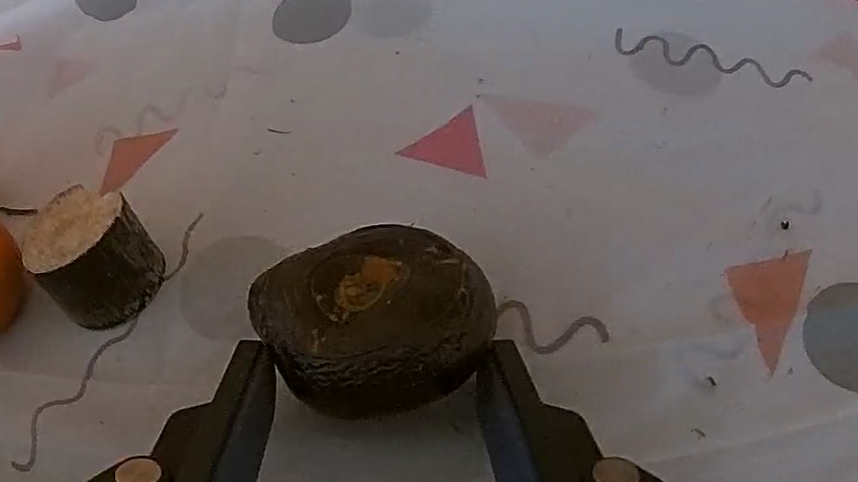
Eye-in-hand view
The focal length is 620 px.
If an object sitting exactly at the photo's centre swapped places with the patterned cloth at (x=796, y=123), which way would that object move, right or left?
Right.
If I add a logo on one half, which half makes it overlap the part of the patterned cloth at (x=796, y=123), left or right?
Right.
